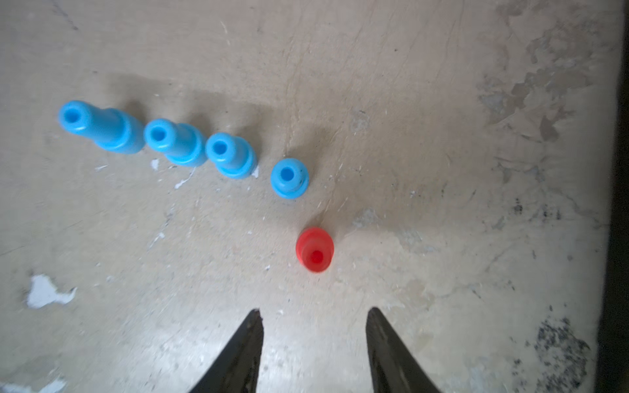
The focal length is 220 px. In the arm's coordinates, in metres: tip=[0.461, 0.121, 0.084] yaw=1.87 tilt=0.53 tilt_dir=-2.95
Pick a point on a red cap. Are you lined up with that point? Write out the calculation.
Red cap: at (315, 244)
Where the gripper would land: (308, 275)
Offset right in the picture ≈ 0.003 m
Offset up in the picture ≈ 0.026 m
Picture right, in the arm's axes = (cos(yaw), sin(yaw)) = (cos(1.87), sin(1.87)) = (-0.295, 0.956)
Picture up, in the arm's axes = (-sin(yaw), cos(yaw)) = (-0.956, -0.295)
Move = offset right * picture right + offset up * picture up = 0.003 * (-0.295, 0.956) + 0.026 * (-0.956, -0.295) = (-0.026, -0.005) m
Target = tip + move = (0.461, 0.121) + (-0.026, -0.005) = (0.435, 0.116) m
Distance to move = sqrt((-0.026)^2 + (-0.005)^2) = 0.026 m
Lined up (within 0.02 m)? 0.026 >= 0.02, so no
